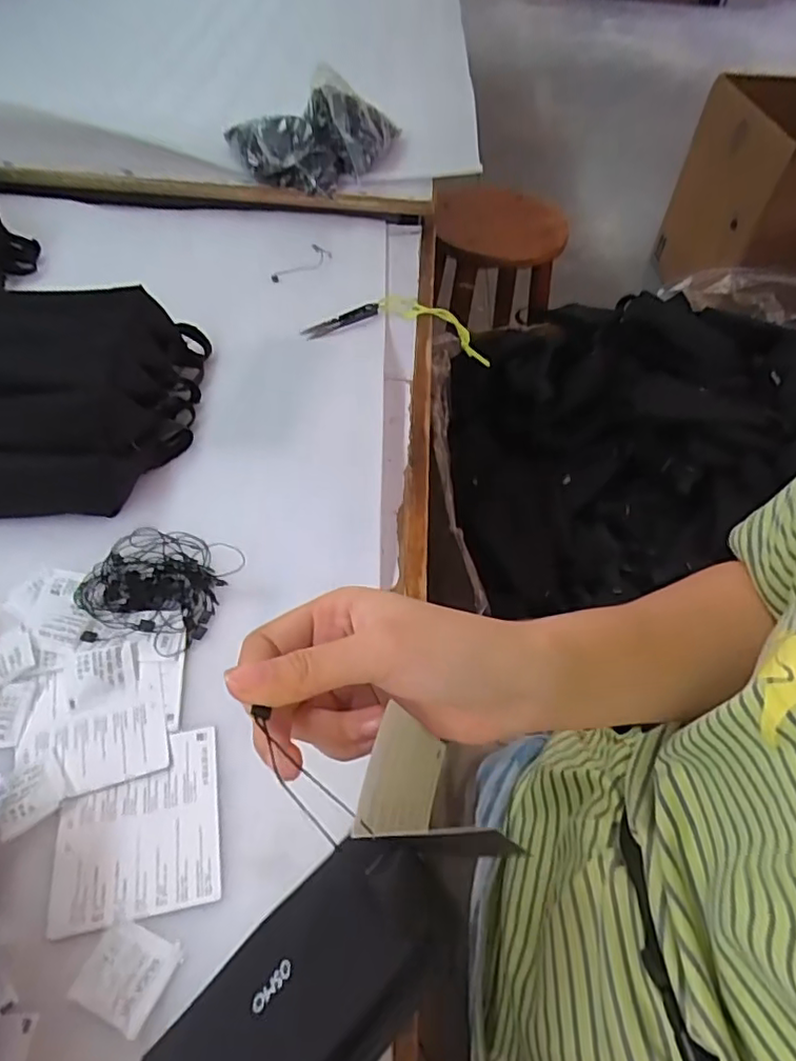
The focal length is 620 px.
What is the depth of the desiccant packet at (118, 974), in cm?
31.6
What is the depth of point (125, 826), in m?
0.361
